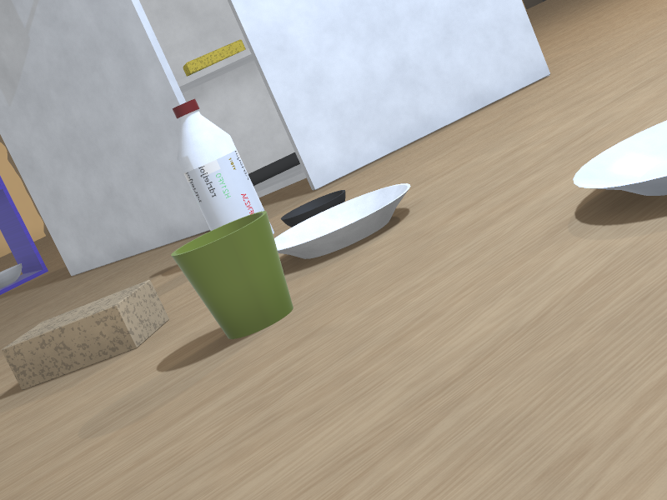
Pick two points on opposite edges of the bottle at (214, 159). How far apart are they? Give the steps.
Real size ≈ 6.8 cm
Opposite edges: (184, 174), (236, 150)
Size in the image = sqrt((236 - 184)^2 + (174 - 150)^2) = 57 px
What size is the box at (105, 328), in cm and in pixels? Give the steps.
Real size ≈ 14.8 cm
Opposite edges: (9, 366), (162, 306)
Size in the image = sqrt((162 - 9)^2 + (366 - 306)^2) = 164 px
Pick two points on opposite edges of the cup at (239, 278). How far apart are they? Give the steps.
Real size ≈ 6.5 cm
Opposite edges: (201, 298), (280, 258)
Size in the image = sqrt((280 - 201)^2 + (298 - 258)^2) = 89 px
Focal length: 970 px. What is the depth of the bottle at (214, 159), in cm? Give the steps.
Depth = focal length * real size / size in the image = 970 * 6.8 / 57 = 115.7 cm
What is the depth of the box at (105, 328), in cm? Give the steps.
Depth = focal length * real size / size in the image = 970 * 14.8 / 164 = 87.5 cm
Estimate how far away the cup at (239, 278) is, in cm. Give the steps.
Depth = focal length * real size / size in the image = 970 * 6.5 / 89 = 70.8 cm
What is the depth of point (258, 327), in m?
0.72
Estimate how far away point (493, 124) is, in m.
1.28
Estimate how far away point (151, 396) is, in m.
0.67
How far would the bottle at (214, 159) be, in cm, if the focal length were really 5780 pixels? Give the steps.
Depth = focal length * real size / size in the image = 5780 * 6.8 / 57 = 689.5 cm
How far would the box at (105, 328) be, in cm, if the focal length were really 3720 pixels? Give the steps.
Depth = focal length * real size / size in the image = 3720 * 14.8 / 164 = 335.7 cm
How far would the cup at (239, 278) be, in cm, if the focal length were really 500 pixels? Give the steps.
Depth = focal length * real size / size in the image = 500 * 6.5 / 89 = 36.5 cm
